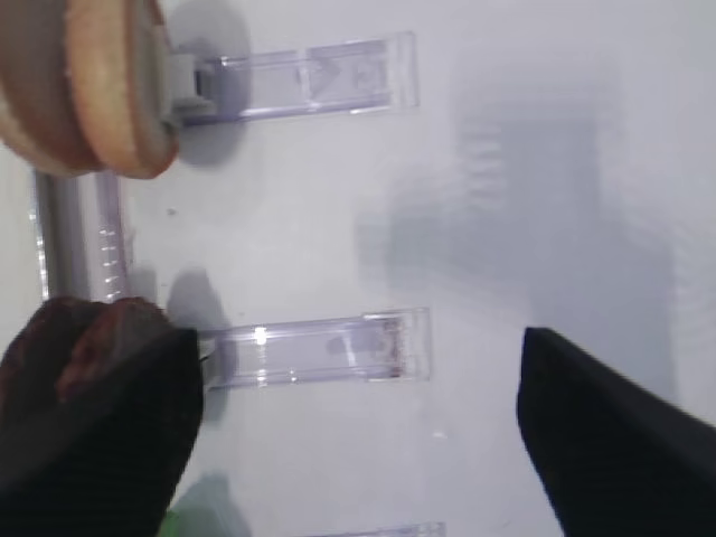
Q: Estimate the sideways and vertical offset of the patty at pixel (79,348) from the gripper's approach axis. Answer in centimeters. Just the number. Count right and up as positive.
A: [-11.7, -5.4]
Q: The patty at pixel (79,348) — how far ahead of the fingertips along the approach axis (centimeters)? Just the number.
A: 9.5
